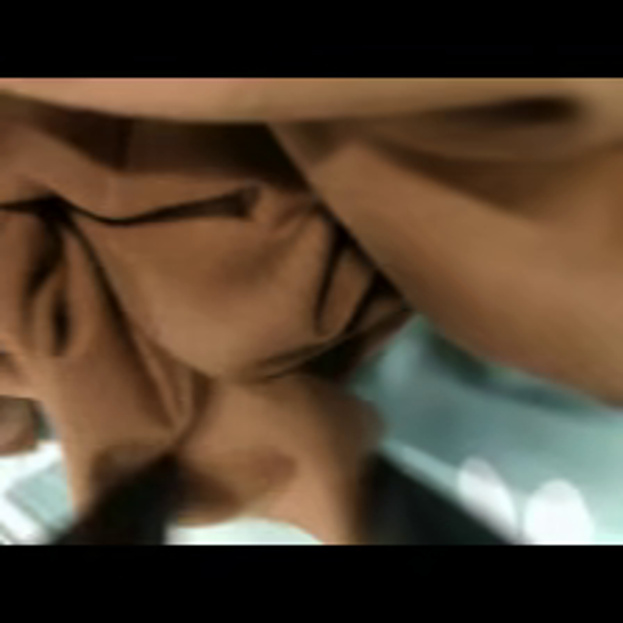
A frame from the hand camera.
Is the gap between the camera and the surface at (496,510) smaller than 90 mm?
No.
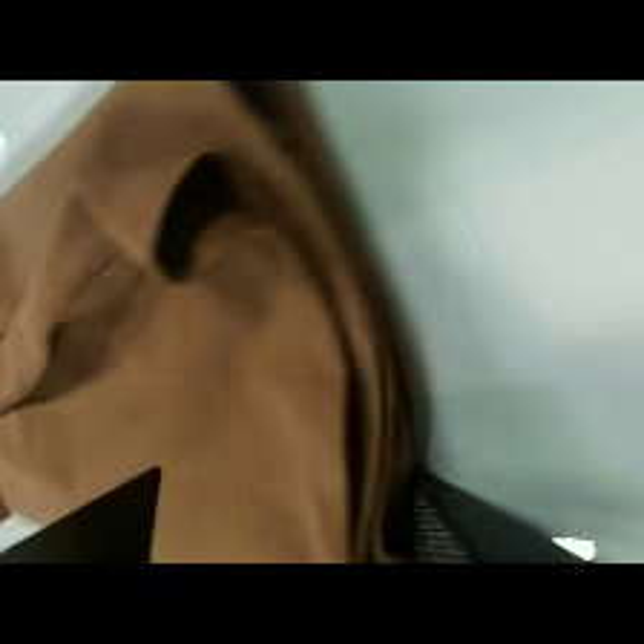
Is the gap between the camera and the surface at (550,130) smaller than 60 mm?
No.
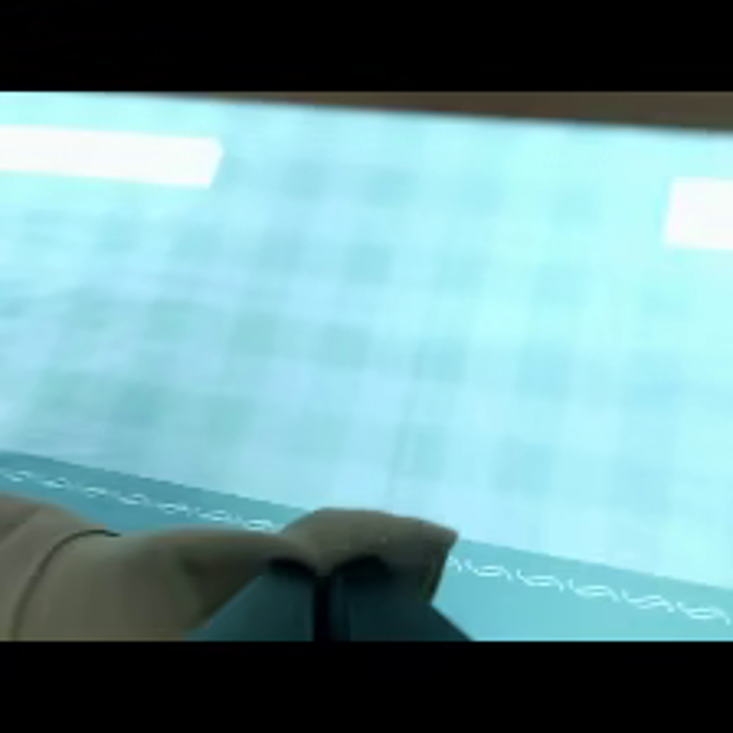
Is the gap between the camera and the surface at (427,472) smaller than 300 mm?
No.
